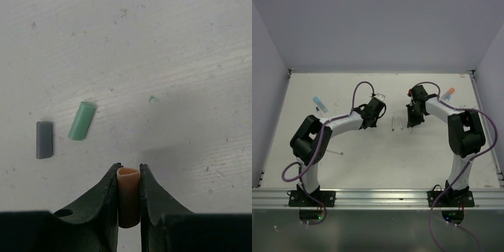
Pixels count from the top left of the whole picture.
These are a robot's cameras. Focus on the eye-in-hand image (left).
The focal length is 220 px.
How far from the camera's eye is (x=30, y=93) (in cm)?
19.1

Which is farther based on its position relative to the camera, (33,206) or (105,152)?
(33,206)

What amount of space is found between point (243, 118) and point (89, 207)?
0.427ft

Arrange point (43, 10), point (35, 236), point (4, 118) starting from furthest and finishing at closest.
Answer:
1. point (4, 118)
2. point (43, 10)
3. point (35, 236)

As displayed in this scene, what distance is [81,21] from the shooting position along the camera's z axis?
0.570 ft

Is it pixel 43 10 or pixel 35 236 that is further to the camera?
pixel 43 10

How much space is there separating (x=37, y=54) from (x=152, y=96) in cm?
10.1

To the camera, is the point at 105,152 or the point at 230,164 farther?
the point at 105,152

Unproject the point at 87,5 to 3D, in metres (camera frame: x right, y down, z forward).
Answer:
(-0.029, -0.092, 0.171)

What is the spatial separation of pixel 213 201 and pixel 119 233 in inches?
3.37

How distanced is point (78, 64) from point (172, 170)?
0.113 meters

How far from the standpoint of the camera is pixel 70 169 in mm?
192

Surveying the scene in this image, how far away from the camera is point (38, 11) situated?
0.181 meters

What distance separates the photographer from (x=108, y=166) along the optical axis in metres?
0.184

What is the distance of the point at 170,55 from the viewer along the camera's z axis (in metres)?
0.162

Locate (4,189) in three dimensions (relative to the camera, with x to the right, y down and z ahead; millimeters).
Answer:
(-112, 60, 211)

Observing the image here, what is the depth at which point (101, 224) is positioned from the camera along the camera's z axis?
6.3cm

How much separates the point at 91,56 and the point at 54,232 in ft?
0.512

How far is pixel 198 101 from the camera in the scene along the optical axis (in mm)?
161

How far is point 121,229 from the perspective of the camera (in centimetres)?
18.9

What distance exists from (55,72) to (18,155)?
0.269 ft

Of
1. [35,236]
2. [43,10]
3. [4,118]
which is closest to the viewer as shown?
[35,236]

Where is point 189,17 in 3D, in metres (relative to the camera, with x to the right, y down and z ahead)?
(0.046, -0.078, 0.155)
